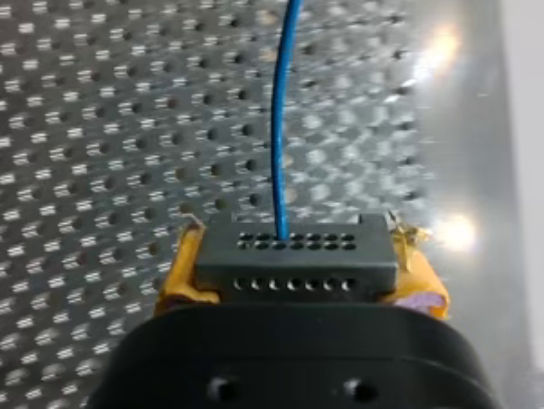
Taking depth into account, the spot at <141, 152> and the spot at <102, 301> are 9.1cm apart.
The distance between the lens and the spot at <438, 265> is 32.2cm.
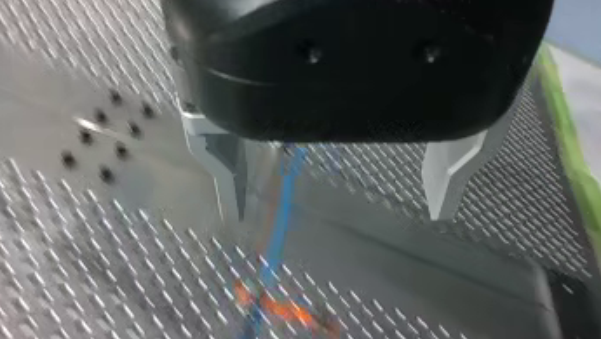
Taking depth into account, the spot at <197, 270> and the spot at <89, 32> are 29.8cm apart.
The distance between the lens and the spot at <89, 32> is 54.7cm.
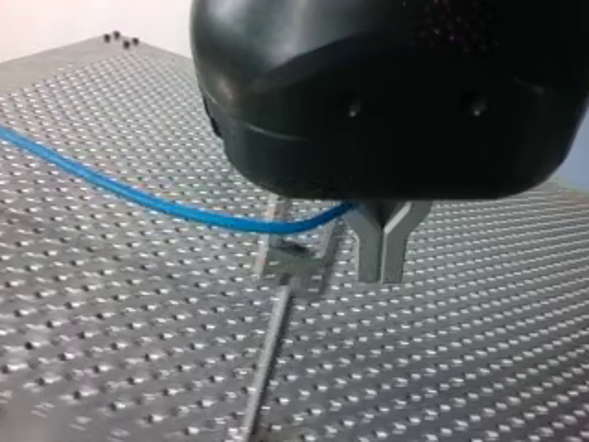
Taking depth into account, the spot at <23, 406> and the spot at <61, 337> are 5.3cm apart.
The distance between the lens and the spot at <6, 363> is 31.0cm.
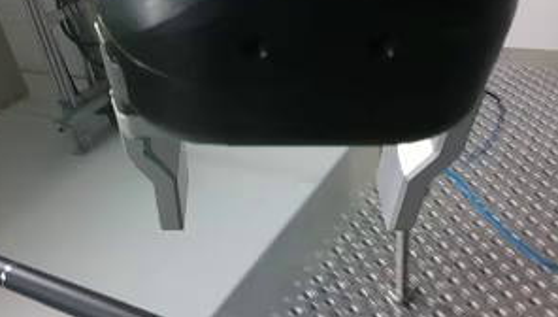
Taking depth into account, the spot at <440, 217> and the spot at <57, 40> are 185.4cm apart.
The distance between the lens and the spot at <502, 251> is 49.7cm.
